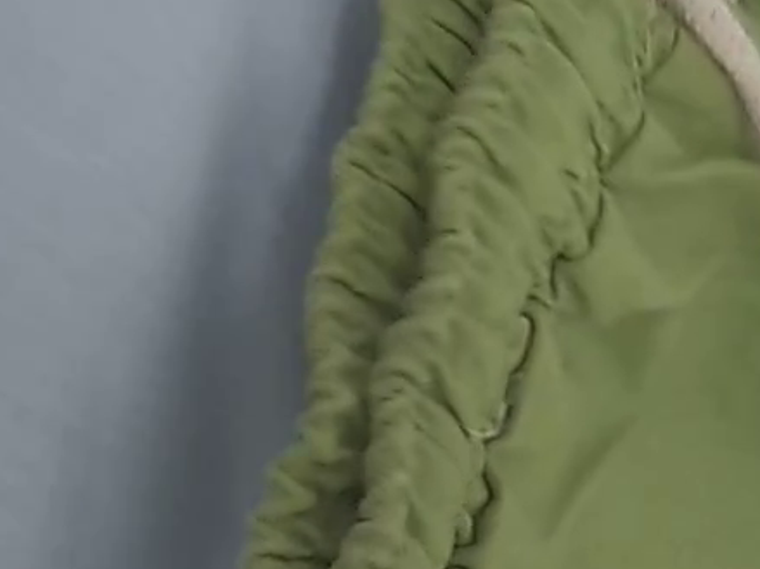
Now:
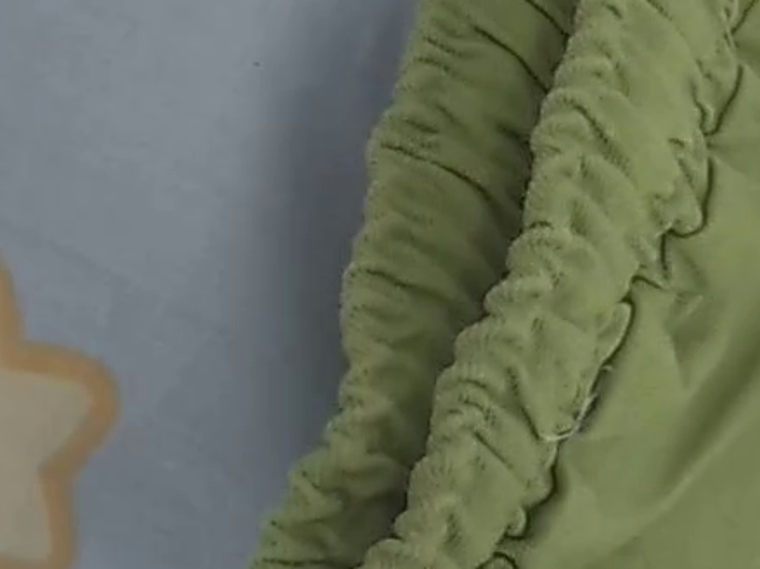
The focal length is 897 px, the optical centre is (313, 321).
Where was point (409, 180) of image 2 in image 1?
moved
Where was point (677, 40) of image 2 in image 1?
moved
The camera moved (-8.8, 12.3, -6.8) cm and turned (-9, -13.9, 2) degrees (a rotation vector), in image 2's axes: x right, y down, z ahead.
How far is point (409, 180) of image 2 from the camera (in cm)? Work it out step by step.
In image 1: it moved, so can't triangulate
Depth ≈ 10.5 cm
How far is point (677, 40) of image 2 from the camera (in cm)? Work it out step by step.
In image 1: it moved, so can't triangulate
Depth ≈ 10.5 cm
